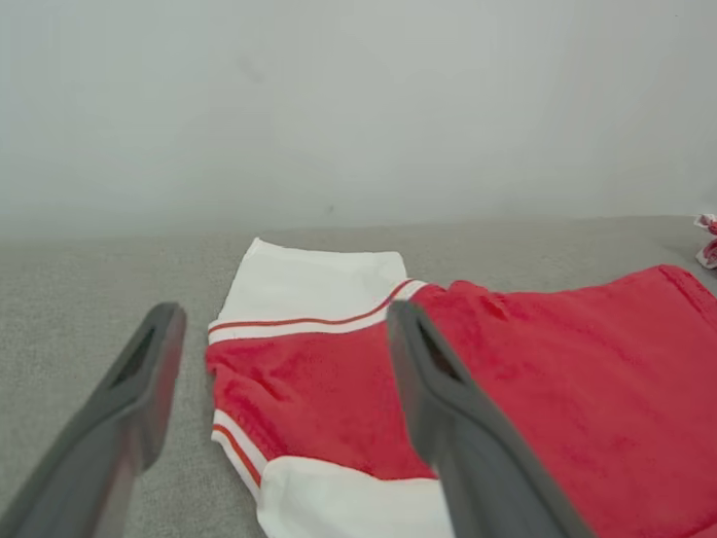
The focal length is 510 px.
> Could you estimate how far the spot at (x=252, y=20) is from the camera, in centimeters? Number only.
46.6
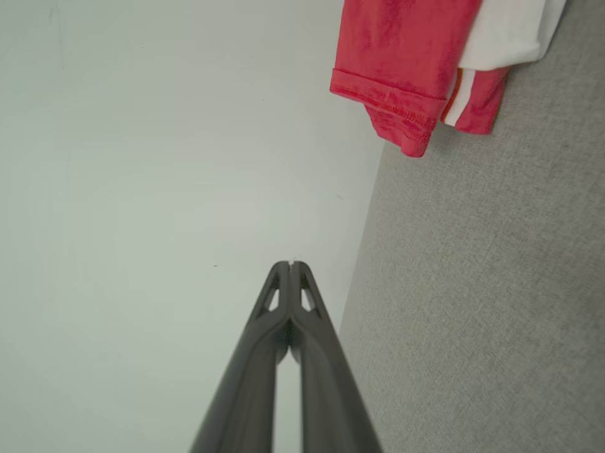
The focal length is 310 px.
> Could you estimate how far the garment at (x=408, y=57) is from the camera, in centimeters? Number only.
18.5
